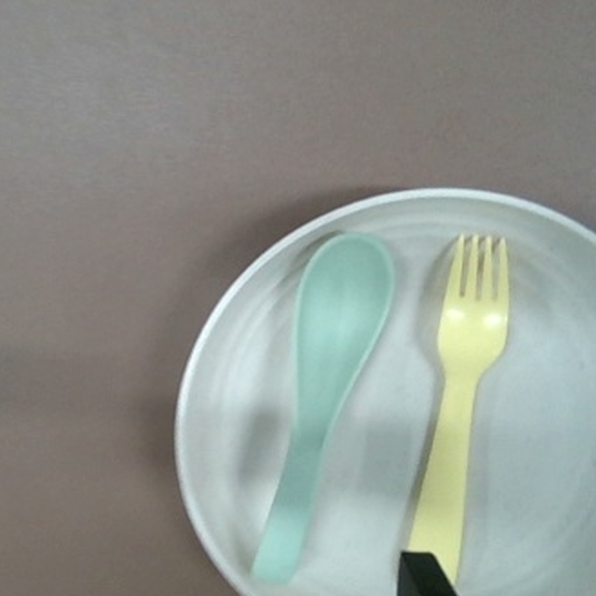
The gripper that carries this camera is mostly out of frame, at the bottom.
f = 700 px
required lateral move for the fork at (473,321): right
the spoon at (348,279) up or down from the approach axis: up
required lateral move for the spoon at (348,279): right
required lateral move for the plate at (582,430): right
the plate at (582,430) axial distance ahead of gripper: 5.2 inches
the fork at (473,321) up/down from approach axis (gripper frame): up: 2.1 inches
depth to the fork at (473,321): 10.9 inches
